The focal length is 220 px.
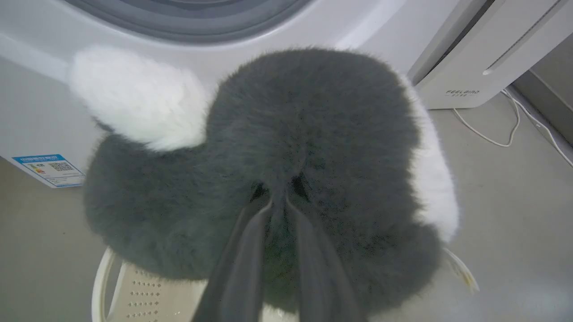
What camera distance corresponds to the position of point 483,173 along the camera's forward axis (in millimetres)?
648

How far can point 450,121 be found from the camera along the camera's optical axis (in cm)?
76.2

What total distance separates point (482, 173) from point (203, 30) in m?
0.84

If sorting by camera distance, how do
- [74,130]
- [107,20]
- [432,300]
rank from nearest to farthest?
[107,20], [74,130], [432,300]

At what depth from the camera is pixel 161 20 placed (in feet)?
0.74

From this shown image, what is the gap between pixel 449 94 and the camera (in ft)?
2.26

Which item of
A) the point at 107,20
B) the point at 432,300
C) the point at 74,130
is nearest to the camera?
the point at 107,20

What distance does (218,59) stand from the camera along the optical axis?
0.904ft

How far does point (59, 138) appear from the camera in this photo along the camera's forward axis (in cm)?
30.0

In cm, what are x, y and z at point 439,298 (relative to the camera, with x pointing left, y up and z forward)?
(-32.1, -29.3, 43.1)

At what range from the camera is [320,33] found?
0.27 metres

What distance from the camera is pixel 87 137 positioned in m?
0.31

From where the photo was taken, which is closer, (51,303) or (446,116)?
(51,303)

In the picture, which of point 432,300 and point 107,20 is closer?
point 107,20

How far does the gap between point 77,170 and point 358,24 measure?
0.50 meters

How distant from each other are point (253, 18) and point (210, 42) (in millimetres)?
59

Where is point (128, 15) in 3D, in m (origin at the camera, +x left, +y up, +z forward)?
(0.158, 0.144, 0.214)

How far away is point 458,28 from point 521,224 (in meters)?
0.55

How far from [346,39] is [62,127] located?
0.40m

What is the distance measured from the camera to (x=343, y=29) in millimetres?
271

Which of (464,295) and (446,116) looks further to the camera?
(446,116)

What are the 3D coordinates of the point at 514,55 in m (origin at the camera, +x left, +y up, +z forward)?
(-0.644, 0.282, 0.566)

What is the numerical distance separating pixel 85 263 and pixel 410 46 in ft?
2.08
